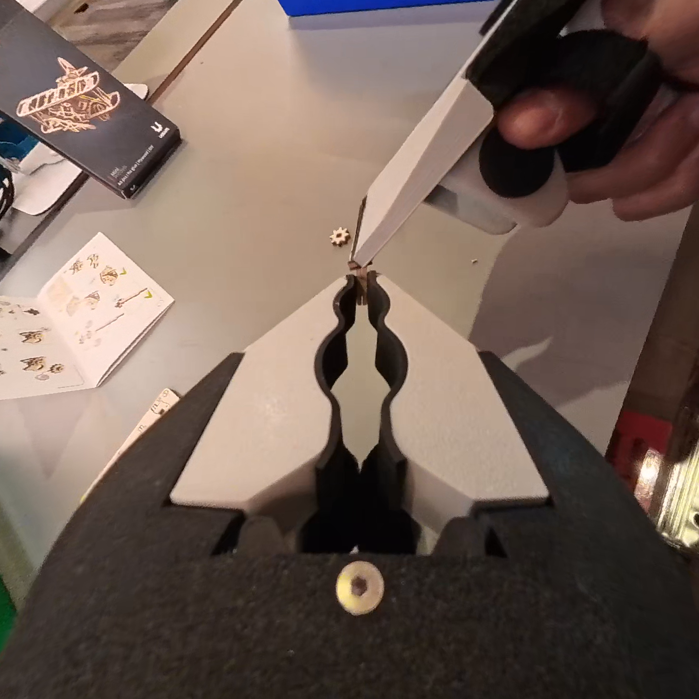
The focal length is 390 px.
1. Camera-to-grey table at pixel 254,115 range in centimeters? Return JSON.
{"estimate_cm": 38.9}
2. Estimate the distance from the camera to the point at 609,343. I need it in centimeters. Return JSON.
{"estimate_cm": 18.9}
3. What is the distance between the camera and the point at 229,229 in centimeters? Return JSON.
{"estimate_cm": 33.4}
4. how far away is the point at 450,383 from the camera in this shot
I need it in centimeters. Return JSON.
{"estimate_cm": 8.7}
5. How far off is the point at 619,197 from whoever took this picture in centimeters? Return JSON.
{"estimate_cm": 15.3}
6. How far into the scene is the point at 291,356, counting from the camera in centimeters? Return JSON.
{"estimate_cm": 9.6}
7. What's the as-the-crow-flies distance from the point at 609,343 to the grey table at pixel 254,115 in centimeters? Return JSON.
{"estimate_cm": 38.8}
